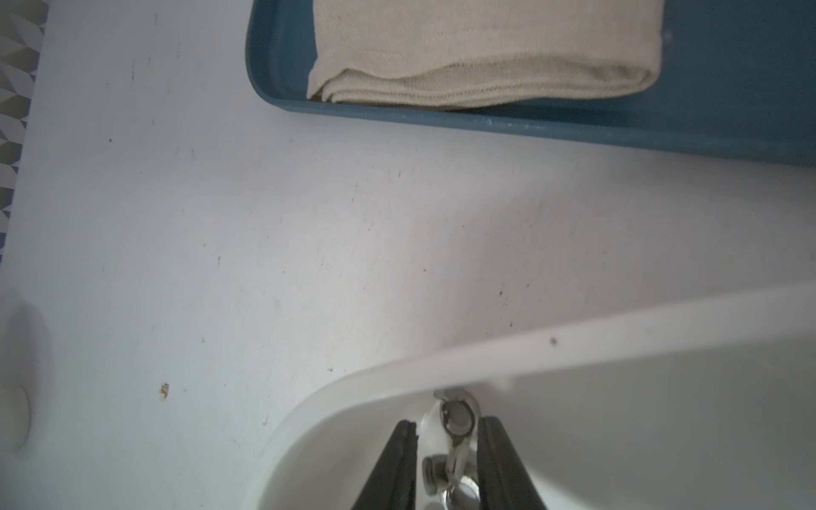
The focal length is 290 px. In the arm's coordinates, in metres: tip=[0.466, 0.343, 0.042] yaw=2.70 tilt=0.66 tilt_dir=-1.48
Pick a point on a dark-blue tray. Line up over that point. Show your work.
Dark-blue tray: at (729, 103)
Going straight down, the gripper lands at: (445, 408)
Error right in the picture ≈ 0.087 m
Error up in the picture ≈ 0.094 m
Picture right, in the arm's axes = (cos(yaw), sin(yaw)) = (cos(2.70), sin(2.70)) = (-0.904, 0.427)
Picture up, in the arm's axes = (-sin(yaw), cos(yaw)) = (-0.427, -0.904)
Move = error right * picture right + error up * picture up = 0.087 * (-0.904, 0.427) + 0.094 * (-0.427, -0.904) = (-0.119, -0.048) m
Goal = tip + move = (0.466, 0.343) + (-0.119, -0.048) = (0.347, 0.295) m
Length of the move = sqrt((-0.119)^2 + (-0.048)^2) = 0.128 m
Lined up already (within 0.02 m)? 0.128 >= 0.02, so no
